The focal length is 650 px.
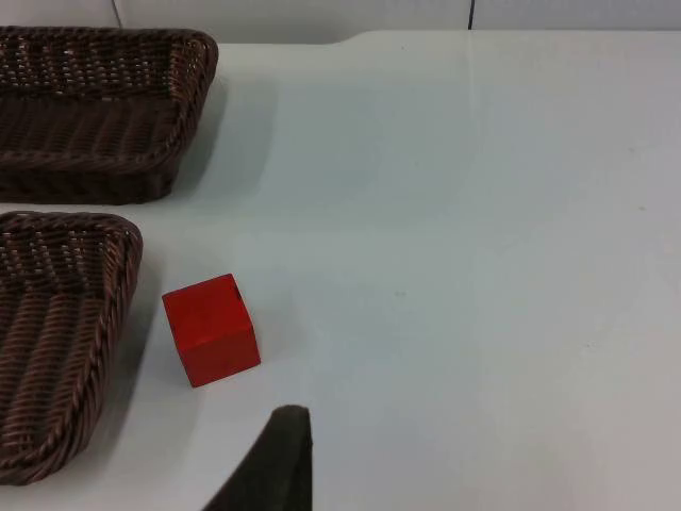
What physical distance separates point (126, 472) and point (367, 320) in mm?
188

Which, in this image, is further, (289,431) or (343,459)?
(343,459)

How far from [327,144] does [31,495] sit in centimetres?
37.1

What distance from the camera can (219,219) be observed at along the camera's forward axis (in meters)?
0.543

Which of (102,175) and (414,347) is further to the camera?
(102,175)

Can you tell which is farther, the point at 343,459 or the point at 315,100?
the point at 315,100

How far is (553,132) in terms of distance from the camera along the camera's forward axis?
0.598 m

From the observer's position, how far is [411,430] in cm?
41.3

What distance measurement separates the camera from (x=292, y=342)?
0.461 metres

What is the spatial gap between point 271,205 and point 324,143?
0.303 feet

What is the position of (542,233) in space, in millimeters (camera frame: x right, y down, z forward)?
(161, -32, 518)

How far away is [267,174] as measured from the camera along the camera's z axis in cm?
57.9

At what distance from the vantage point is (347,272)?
50.0 cm

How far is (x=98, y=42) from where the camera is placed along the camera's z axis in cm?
60.9

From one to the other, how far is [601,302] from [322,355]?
0.205m

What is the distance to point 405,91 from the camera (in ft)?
2.131

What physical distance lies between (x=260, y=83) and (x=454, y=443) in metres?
0.429

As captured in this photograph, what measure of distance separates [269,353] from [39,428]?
0.499 ft

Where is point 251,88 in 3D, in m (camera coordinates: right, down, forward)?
(-0.089, -0.189, 0.665)

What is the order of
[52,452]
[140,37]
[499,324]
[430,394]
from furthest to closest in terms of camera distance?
[140,37], [499,324], [430,394], [52,452]

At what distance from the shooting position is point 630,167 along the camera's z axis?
563 mm

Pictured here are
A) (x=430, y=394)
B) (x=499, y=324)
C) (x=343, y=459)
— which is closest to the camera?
(x=343, y=459)

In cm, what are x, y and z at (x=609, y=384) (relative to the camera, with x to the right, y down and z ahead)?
(17.7, 7.3, 42.8)
